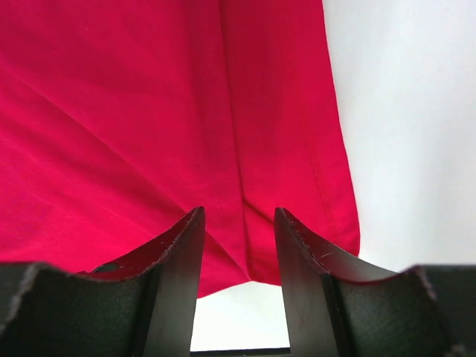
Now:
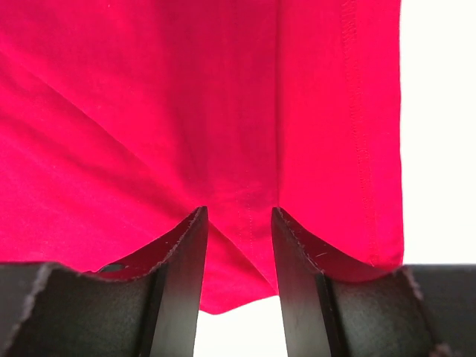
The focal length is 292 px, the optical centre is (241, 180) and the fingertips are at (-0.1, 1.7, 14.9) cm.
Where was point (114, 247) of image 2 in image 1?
[105, 237]
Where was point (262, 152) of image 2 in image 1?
[223, 150]
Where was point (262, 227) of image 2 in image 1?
[229, 215]
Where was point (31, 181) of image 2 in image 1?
[29, 177]
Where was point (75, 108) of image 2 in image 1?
[65, 115]
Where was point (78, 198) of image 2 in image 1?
[71, 192]
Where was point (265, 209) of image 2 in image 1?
[230, 199]
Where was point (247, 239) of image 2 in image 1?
[217, 226]
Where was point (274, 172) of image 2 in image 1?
[235, 166]
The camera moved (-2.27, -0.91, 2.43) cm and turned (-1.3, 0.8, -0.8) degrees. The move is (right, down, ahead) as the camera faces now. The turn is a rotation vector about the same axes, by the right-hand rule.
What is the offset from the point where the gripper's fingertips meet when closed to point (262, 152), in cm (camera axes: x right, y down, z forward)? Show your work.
In image 1: (223, 150)
Lens distortion: small
Without the rotation = (223, 150) rotated by (1.3, -0.8, 0.8) degrees = (219, 143)
Shift in x = 219 - 262 = -43 px
Pixels from centre = 219 - 241 = -22 px
Depth = (focal length * move right - pixels from centre * move ahead) / shift = (292 * (-2.27) - (-22) * 2.43) / (-43) = (-662.84 - (-53.46)) / (-43) = -609.38 / (-43) = 14.2 cm
Right of the camera = (x - centre x) * depth / focal length = (262 - 241) * 14.2 / 292 = 1.0 cm
Down from the camera = (y - centre y) * depth / focal length = (152 - 180) * 14.2 / 292 = -1.4 cm
Offset = (right, down, depth) - fingertips = (1.0, -1.4, 14.2) - (-0.1, 1.7, 14.9) = (1.1, -3.1, -0.7) cm
Is that point where the fingertips would close? no
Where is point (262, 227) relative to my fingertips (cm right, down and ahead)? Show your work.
In image 1: (229, 215)
Lens distortion: small
Without the rotation = (229, 215) rotated by (1.3, -0.8, 0.8) degrees = (225, 208)
Shift in x = 225 - 262 = -37 px
Pixels from centre = 225 - 241 = -16 px
Depth = (focal length * move right - pixels from centre * move ahead) / shift = (292 * (-2.27) - (-16) * 2.43) / (-37) = (-662.84 - (-38.88)) / (-37) = -623.96 / (-37) = 16.9 cm
Right of the camera = (x - centre x) * depth / focal length = (262 - 241) * 16.9 / 292 = 1.2 cm
Down from the camera = (y - centre y) * depth / focal length = (227 - 180) * 16.9 / 292 = 2.7 cm
Offset = (right, down, depth) - fingertips = (1.2, 2.7, 16.9) - (-0.1, 1.7, 14.9) = (1.3, 1.0, 2.0) cm
Is that point where the fingertips would close? no
